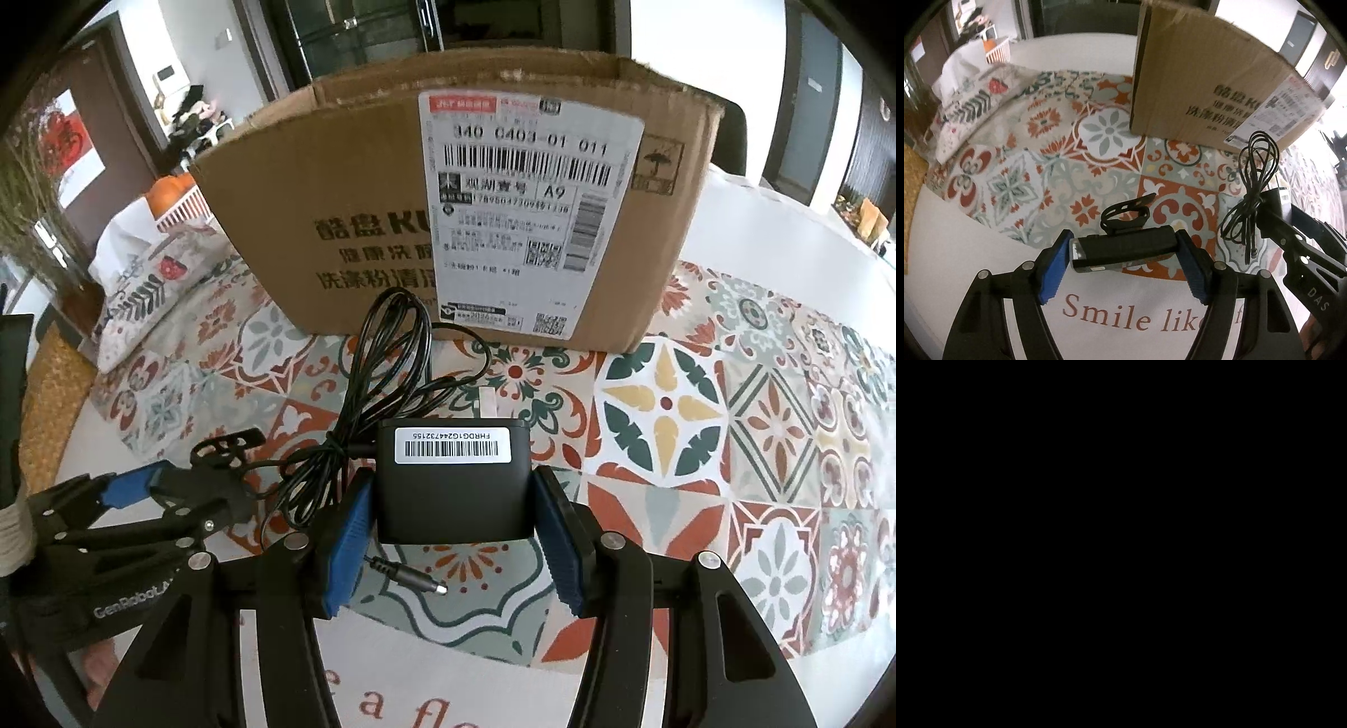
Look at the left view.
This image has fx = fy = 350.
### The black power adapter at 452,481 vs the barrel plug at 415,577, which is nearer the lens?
black power adapter

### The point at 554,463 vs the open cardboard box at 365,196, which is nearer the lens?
open cardboard box at 365,196

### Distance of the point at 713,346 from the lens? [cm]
18.6

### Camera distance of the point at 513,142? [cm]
9.5

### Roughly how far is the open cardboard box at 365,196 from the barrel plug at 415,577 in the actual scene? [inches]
6.3

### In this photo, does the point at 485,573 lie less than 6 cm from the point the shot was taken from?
no

